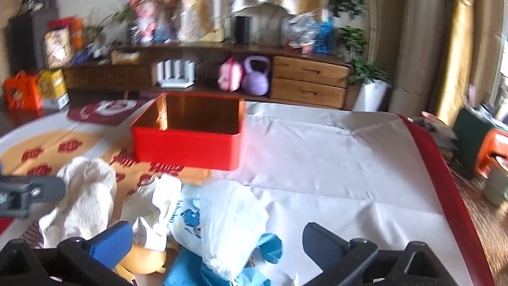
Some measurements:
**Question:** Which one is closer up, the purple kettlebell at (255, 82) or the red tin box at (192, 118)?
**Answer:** the red tin box

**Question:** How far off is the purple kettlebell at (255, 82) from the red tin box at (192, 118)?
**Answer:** 123.7 cm

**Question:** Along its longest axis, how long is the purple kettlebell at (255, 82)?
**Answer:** 26.7 cm

